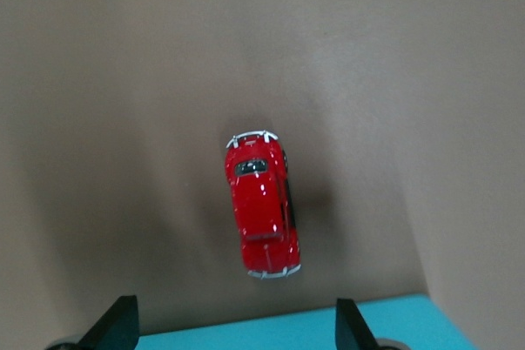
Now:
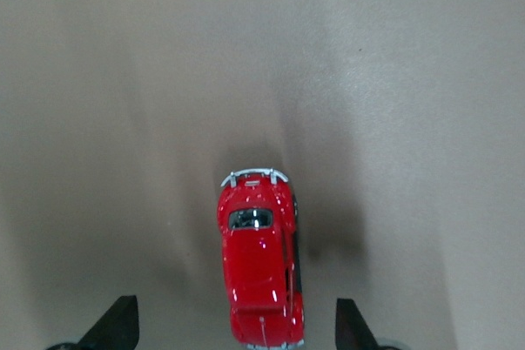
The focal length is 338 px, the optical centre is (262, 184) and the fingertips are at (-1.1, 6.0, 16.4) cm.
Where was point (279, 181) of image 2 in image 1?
[271, 139]
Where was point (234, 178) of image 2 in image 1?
[236, 140]
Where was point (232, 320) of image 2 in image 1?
[243, 253]
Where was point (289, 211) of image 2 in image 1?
[280, 162]
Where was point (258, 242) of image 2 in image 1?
[259, 185]
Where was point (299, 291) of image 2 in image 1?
[293, 226]
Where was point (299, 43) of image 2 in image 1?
[278, 32]
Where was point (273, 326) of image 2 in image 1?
[275, 251]
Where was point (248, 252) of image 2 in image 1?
[251, 194]
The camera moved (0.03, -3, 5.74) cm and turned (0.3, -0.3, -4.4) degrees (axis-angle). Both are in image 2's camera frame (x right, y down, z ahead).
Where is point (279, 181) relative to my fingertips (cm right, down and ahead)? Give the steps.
Match in image 1: (271, 139)
Lens distortion: small
With the camera's turn undone = (271, 139) rotated by (-0.3, 0.3, 4.4) degrees = (276, 142)
Parallax in y = 142 - 181 = -39 px
Pixels from centre = 142 - 184 = -42 px
Depth = (focal length · move down - pixels from centre · move ahead) / parallax = (338 · (-3) - (-42) · 5.74) / (-39) = (-1014 - (-241.08)) / (-39) = -772.92 / (-39) = 19.8 cm
Right of the camera = (x - centre x) · depth / focal length = (279 - 262) · 19.8 / 338 = 1.0 cm
Down from the camera = (y - centre y) · depth / focal length = (181 - 184) · 19.8 / 338 = -0.2 cm
From the fingertips = (right, down, depth) - fingertips = (1.0, -0.2, 19.8) - (-1.1, 6.0, 16.4) = (2.1, -6.2, 3.4) cm
Between the fingers? no
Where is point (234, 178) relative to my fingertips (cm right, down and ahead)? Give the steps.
Match in image 1: (236, 140)
Lens distortion: small
With the camera's turn undone = (236, 140) rotated by (-0.3, 0.3, 4.4) degrees = (241, 140)
Parallax in y = 140 - 178 = -38 px
Pixels from centre = 140 - 184 = -44 px
Depth = (focal length · move down - pixels from centre · move ahead) / parallax = (338 · (-3) - (-44) · 5.74) / (-38) = (-1014 - (-252.56)) / (-38) = -761.44 / (-38) = 20.0 cm
Right of the camera = (x - centre x) · depth / focal length = (234 - 262) · 20.0 / 338 = -1.7 cm
Down from the camera = (y - centre y) · depth / focal length = (178 - 184) · 20.0 / 338 = -0.4 cm
From the fingertips = (right, down, depth) - fingertips = (-1.7, -0.4, 20.0) - (-1.1, 6.0, 16.4) = (-0.6, -6.4, 3.6) cm
Between the fingers? no
